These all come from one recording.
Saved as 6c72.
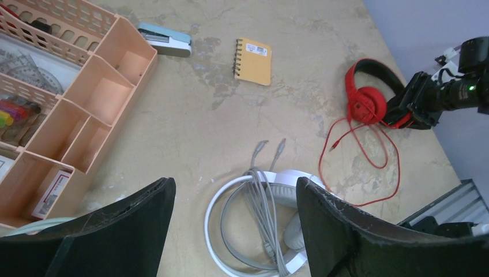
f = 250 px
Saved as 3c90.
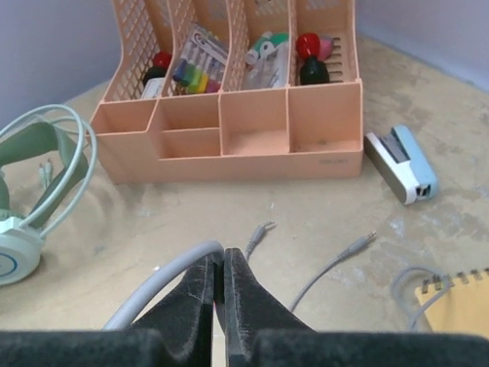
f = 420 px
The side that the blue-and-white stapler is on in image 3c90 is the right.
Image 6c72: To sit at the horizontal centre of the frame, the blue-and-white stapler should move right.
